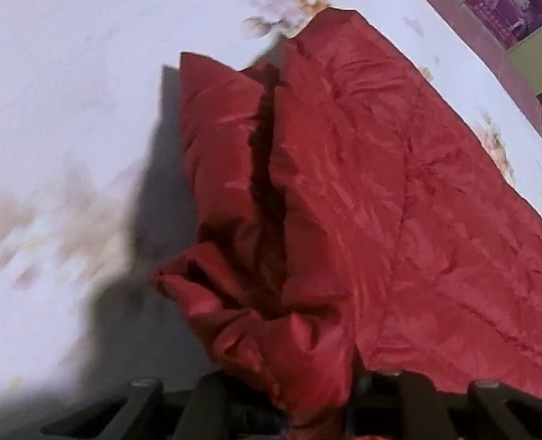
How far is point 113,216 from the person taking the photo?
0.181m

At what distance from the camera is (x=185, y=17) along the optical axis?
267mm

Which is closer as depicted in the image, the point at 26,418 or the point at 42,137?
the point at 26,418

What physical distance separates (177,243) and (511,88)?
1867 millimetres

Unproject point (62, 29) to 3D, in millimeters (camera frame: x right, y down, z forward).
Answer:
(-113, -101, 205)

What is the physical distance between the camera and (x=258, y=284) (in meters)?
0.139

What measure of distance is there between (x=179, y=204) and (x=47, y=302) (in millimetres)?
77

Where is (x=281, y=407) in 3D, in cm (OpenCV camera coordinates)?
(0.2, 4.6, 10.3)

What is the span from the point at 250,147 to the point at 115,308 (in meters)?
0.080

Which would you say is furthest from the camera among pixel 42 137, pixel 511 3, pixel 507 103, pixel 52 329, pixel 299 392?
pixel 511 3

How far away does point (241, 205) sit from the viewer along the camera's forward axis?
0.497 ft

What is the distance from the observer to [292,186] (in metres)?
0.148

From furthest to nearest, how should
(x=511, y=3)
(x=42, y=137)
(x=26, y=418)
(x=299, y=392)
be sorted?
(x=511, y=3) > (x=42, y=137) > (x=26, y=418) > (x=299, y=392)

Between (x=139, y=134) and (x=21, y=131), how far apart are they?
58 mm

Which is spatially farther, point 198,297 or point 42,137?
point 42,137

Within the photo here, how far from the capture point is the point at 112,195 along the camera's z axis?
18.4cm

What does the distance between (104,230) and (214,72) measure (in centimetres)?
8.5

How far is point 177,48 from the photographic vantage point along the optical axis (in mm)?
249

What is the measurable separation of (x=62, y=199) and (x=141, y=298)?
5.2 cm

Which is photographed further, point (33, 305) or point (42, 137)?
point (42, 137)

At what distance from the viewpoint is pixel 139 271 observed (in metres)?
0.176

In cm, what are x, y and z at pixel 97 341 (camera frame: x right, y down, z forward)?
(-6.5, 4.3, 15.3)

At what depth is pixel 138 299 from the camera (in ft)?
0.559
